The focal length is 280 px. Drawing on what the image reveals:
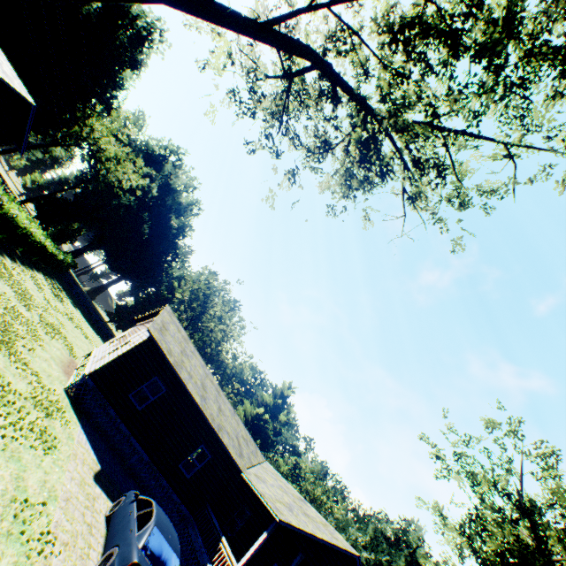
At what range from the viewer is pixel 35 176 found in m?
75.9

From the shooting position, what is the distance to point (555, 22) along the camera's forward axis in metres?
6.99

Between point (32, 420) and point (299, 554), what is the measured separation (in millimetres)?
13584

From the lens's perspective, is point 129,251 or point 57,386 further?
point 129,251

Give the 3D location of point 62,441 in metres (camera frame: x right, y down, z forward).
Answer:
(-7.87, 5.66, 10.09)

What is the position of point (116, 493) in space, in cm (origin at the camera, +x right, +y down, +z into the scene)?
(-688, 866, 1167)

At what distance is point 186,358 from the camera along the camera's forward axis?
17859 millimetres

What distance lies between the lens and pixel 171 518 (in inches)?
617

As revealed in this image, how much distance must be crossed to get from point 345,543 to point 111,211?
2197 inches

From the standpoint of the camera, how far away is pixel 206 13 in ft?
23.4

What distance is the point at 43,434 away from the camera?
29.6 ft

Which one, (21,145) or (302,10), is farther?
(21,145)

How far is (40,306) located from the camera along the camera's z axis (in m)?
19.7

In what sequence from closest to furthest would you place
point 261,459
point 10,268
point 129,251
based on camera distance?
point 10,268 < point 261,459 < point 129,251

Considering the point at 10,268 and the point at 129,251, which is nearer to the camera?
the point at 10,268

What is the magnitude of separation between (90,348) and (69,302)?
35.5 ft

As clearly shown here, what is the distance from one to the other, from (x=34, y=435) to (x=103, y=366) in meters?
6.06

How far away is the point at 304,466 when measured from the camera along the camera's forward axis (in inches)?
2867

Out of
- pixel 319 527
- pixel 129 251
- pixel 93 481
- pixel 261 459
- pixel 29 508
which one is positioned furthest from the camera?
pixel 129 251

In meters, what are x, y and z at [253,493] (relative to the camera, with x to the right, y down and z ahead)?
(-1.89, 13.49, 18.09)

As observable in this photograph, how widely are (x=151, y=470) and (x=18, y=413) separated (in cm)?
920

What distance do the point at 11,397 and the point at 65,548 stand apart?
15.5ft

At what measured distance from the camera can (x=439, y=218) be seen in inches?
582
